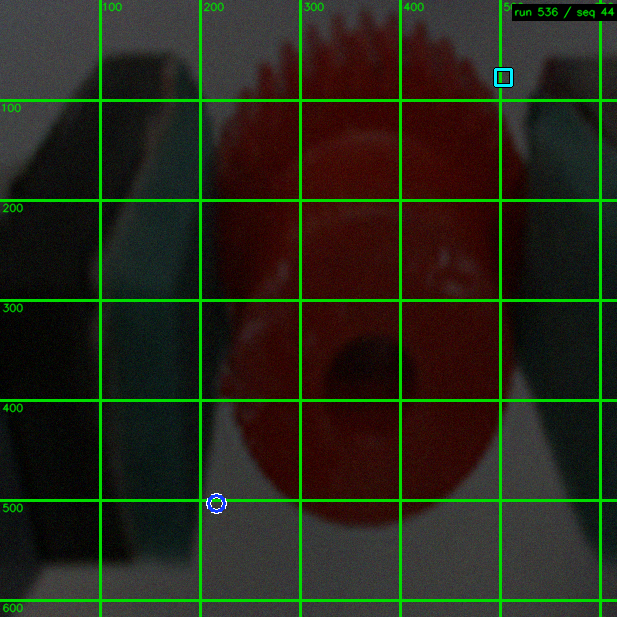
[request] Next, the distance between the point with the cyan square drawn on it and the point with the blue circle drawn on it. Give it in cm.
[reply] 27.5 centimeters
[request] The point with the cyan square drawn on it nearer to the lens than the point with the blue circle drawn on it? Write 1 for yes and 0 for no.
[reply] 1
